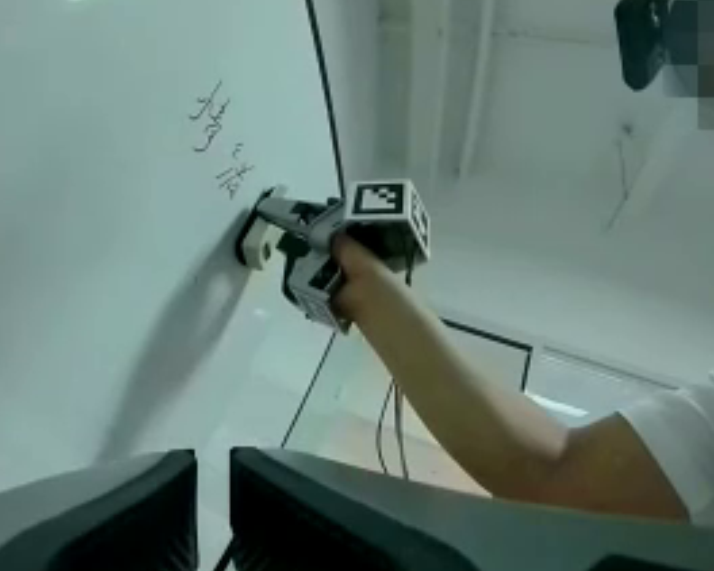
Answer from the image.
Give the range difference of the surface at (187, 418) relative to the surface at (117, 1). 256 mm
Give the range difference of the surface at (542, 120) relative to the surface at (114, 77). 2257 mm
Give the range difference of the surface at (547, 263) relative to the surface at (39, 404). 2453 mm
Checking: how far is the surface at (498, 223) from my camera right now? 2807 mm
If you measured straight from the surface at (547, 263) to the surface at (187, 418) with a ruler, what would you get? 2658 mm
